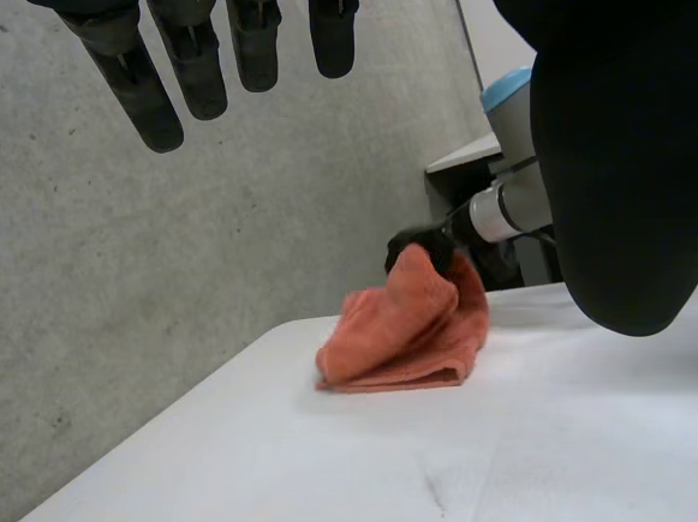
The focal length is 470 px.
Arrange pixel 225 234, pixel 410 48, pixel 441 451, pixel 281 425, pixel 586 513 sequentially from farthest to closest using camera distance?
pixel 410 48 > pixel 225 234 > pixel 281 425 > pixel 441 451 > pixel 586 513

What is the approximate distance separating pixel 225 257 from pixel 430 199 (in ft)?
3.44

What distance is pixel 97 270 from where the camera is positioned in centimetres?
69.5

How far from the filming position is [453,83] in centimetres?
220.7

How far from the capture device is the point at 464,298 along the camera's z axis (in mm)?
619

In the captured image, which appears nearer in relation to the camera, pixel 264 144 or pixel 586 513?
pixel 586 513

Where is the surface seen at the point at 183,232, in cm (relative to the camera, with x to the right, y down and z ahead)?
(-29.3, -5.1, 83.1)

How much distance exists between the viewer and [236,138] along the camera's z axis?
38.40 inches

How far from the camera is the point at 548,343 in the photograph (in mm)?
527

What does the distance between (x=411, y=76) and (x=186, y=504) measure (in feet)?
5.55

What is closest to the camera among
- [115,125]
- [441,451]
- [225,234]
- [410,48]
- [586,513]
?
[586,513]

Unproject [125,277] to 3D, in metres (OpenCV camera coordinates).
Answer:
(-0.347, 0.026, 0.729)

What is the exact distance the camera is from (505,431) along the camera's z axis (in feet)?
1.35

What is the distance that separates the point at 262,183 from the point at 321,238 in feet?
0.71

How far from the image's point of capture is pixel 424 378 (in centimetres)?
54.7

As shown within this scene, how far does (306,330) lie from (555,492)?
58.7cm

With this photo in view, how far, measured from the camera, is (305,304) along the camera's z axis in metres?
1.08

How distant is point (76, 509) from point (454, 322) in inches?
19.54

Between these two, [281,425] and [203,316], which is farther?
[203,316]

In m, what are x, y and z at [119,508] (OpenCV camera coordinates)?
(-0.249, 0.268, 0.509)

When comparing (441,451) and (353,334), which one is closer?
(441,451)

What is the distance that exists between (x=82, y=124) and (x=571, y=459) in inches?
30.09

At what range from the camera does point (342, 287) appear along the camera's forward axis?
47.69 inches
